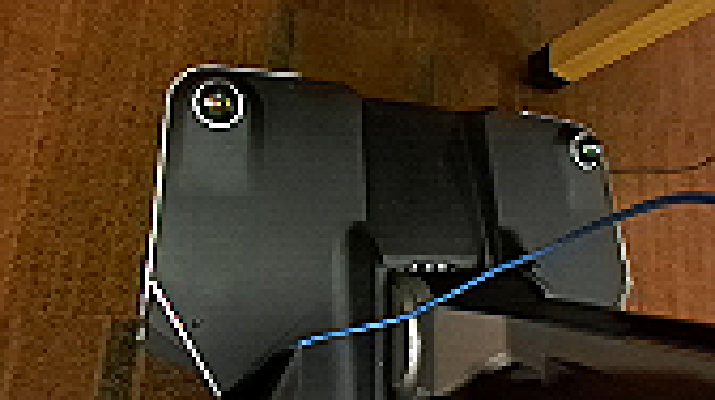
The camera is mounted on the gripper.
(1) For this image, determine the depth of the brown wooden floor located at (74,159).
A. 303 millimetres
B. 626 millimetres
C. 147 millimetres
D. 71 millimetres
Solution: B
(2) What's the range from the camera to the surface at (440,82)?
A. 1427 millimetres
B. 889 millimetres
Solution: B
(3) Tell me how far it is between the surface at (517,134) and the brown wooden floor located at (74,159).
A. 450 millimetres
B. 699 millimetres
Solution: B
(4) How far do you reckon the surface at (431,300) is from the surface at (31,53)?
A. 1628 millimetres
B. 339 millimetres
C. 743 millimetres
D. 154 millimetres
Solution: C
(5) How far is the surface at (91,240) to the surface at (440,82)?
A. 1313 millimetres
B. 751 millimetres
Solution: B
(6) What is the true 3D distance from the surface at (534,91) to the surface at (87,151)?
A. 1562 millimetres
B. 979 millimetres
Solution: B
